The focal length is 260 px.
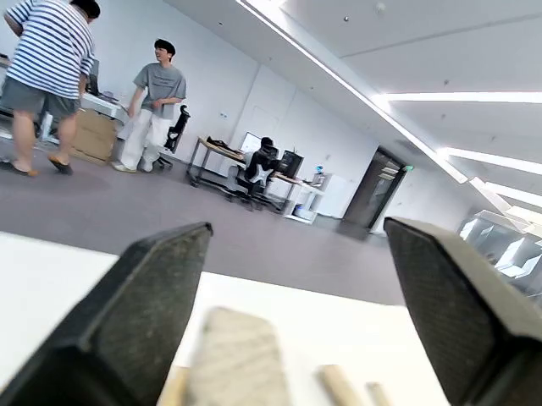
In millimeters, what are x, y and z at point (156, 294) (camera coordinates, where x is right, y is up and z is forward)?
(-31, -20, 64)

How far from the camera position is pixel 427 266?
2.67 inches

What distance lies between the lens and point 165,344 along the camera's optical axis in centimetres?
6.8

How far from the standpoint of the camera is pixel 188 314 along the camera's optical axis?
3.22 inches

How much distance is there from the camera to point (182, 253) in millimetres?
76

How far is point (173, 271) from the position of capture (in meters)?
0.071

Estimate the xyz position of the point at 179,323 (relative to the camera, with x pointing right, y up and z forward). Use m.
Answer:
(-0.030, -0.032, 0.075)

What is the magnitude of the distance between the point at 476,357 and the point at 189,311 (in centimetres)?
7.6

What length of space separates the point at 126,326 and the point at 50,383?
15 mm

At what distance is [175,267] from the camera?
7.2 cm

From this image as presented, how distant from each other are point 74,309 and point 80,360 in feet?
0.038

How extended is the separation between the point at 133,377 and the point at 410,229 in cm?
8.1

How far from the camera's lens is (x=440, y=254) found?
0.063m

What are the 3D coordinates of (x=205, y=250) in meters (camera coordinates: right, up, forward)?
(-0.029, -0.013, 0.097)

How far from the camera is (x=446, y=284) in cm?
6.1

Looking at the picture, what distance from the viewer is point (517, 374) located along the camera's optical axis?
0.046 m
